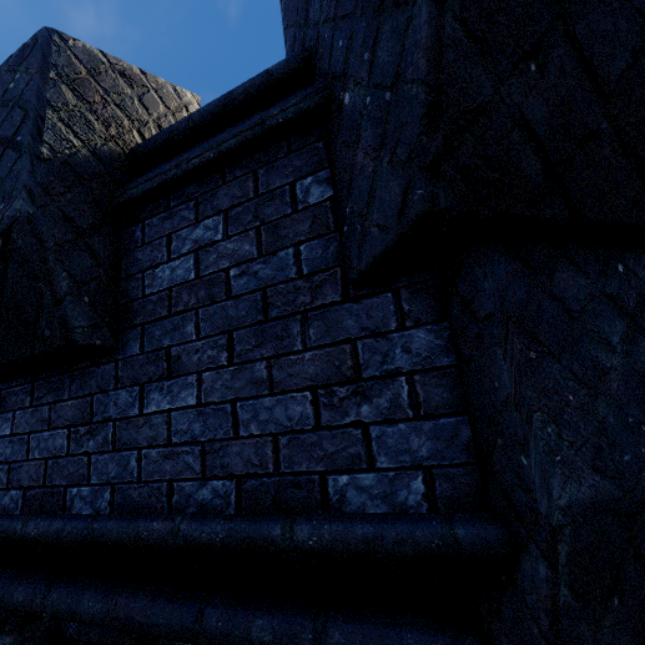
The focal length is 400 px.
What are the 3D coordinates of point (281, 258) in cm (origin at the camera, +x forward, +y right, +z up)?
(169, -18, 27)

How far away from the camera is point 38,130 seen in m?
1.91

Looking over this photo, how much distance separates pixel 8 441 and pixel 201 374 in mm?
1552

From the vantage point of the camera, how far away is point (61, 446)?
211cm

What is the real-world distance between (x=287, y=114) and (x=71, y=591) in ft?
8.34

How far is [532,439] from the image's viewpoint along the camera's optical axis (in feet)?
3.47

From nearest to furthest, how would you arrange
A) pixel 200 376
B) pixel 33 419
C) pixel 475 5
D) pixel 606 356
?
pixel 475 5 < pixel 606 356 < pixel 200 376 < pixel 33 419

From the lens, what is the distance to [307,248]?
1.64m

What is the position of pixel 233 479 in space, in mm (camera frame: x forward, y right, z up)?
(1597, -359, -626)

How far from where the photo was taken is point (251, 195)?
184 centimetres

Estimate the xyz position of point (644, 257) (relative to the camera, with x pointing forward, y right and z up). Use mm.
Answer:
(1401, 1088, 222)

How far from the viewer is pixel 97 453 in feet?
6.48

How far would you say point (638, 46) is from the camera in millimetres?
1214

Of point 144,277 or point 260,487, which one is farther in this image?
point 144,277

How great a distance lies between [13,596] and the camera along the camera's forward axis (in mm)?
2151

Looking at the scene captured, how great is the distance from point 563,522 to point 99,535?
1833 millimetres

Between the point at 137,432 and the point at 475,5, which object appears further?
the point at 137,432

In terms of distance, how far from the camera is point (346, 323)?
4.94 feet

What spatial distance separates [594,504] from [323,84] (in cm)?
174

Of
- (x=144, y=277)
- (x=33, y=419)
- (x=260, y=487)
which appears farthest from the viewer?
(x=33, y=419)

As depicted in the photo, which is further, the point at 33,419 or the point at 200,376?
the point at 33,419

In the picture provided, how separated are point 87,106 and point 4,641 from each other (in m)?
3.10

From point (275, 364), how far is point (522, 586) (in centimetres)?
103
